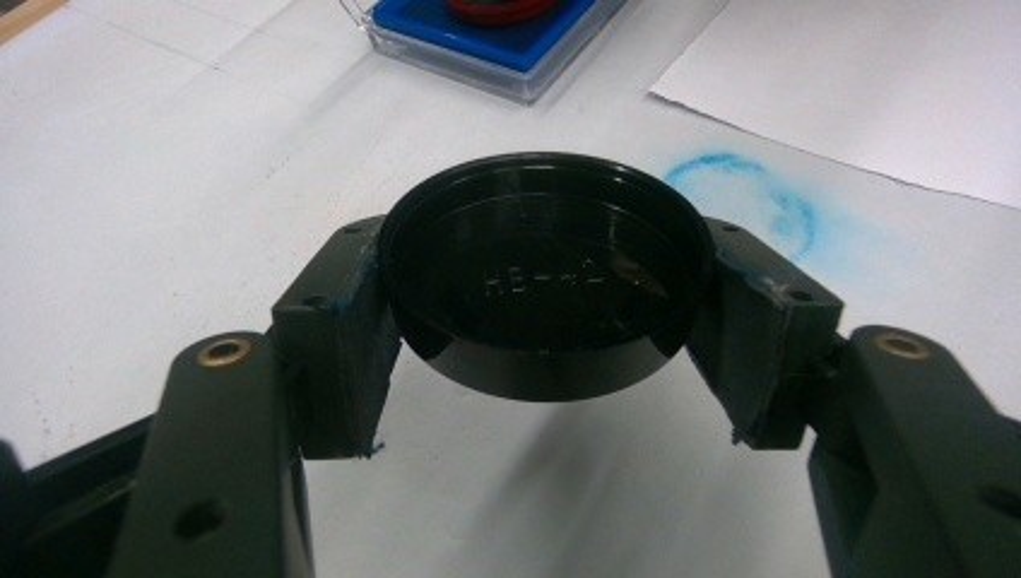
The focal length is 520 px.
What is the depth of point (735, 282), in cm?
8.7
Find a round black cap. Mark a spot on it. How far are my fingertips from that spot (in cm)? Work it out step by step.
Where the fingertips would meet: pixel (533, 266), depth: about 10.8 cm
Round black cap: pixel (545, 287), depth: about 10.3 cm
Forward = object depth - fingertip depth = 10.3 - 10.8 = -0.5 cm
Right of the fingertips: about 0.2 cm
Down from the fingertips: about 0.4 cm
Total distance = sqrt(forward^2 + right^2 + down^2) = sqrt((-0.5)^2 + 0.2^2 + 0.4^2) = 0.7 cm
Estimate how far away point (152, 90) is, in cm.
24.9
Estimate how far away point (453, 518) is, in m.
0.128
